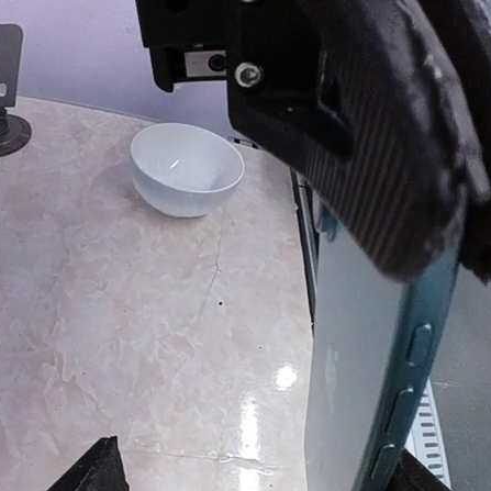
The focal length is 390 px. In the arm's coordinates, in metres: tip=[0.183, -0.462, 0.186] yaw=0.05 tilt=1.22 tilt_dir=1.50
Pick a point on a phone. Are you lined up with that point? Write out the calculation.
Phone: at (378, 326)
Where the gripper would land if it went straight down: (244, 456)
Error right in the image ≈ 0.004 m
Error up in the image ≈ 0.006 m
Image right, in the arm's axes = (cos(yaw), sin(yaw)) = (cos(0.05), sin(0.05)) = (0.999, 0.050)
Image up, in the arm's axes = (-sin(yaw), cos(yaw)) = (-0.050, 0.999)
Move = error right · image right + error up · image up = 0.004 · (0.999, 0.050) + 0.006 · (-0.050, 0.999) = (0.004, 0.006) m
Target = tip + move = (0.183, -0.462) + (0.004, 0.006) = (0.187, -0.456) m
Length of the move = √(0.004² + 0.006²) = 0.007 m
Lined up (within 0.02 m)? 0.007 < 0.02, so yes
